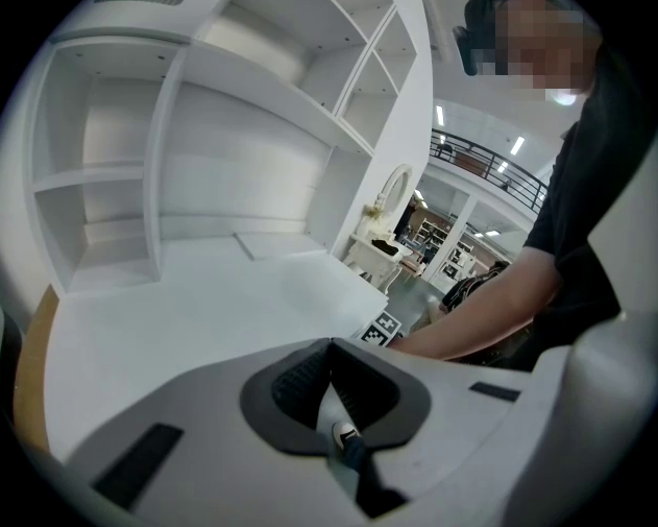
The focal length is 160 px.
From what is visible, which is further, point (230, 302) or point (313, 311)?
point (313, 311)

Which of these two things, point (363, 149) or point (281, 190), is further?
point (281, 190)

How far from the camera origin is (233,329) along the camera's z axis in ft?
0.919

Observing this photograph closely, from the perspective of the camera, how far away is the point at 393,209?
172.4 centimetres

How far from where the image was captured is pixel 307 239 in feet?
2.623

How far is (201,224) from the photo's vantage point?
1.511 feet

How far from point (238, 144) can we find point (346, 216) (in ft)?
1.695

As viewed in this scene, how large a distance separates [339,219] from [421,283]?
3.443 meters

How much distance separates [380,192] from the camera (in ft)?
4.260

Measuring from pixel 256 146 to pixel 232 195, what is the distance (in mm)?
196

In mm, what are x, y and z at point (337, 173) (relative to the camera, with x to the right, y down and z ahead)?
(40, -428, 691)

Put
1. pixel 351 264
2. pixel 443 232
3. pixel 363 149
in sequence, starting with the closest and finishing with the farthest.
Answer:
pixel 363 149, pixel 351 264, pixel 443 232

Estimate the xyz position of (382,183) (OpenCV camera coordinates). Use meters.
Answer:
(0.455, -0.689, 1.228)

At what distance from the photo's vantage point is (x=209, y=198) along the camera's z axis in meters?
0.440

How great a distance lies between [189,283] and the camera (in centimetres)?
31.3

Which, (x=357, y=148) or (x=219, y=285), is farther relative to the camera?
(x=357, y=148)

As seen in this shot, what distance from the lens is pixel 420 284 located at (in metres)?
3.261

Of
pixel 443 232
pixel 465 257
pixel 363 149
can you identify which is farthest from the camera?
pixel 443 232

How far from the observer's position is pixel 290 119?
44.1cm

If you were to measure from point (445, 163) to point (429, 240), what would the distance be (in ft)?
6.930

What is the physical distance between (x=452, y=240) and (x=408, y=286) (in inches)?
66.03

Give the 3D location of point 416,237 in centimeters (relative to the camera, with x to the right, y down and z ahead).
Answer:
(260.1, -77.8, 430.8)

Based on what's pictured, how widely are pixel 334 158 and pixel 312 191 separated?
198 millimetres
